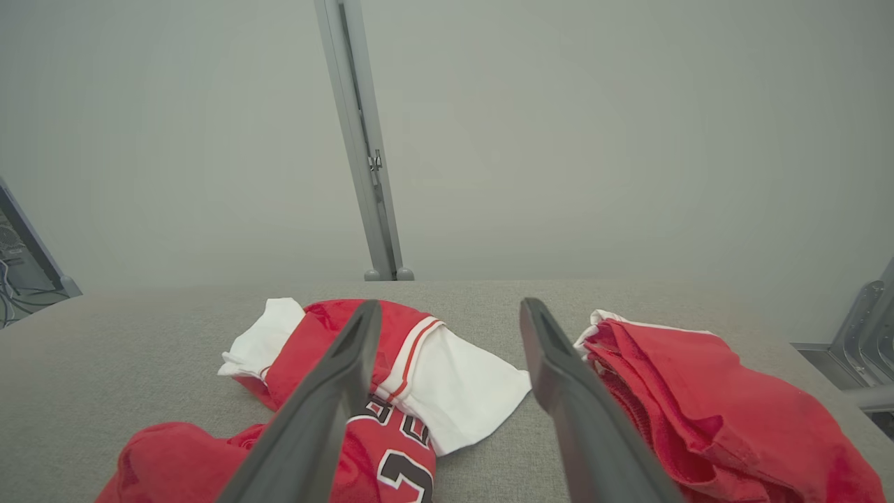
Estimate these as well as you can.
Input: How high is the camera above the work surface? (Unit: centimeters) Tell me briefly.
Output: It's 21.1 cm up.
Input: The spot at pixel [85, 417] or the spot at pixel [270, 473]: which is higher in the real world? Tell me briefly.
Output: The spot at pixel [270, 473] is higher.
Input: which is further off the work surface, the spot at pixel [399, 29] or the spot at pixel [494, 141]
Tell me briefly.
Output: It's the spot at pixel [399, 29].
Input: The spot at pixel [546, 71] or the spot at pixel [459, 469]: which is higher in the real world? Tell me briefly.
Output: The spot at pixel [546, 71] is higher.
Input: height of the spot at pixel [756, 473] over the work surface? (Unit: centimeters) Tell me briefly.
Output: Its height is 4.5 cm.
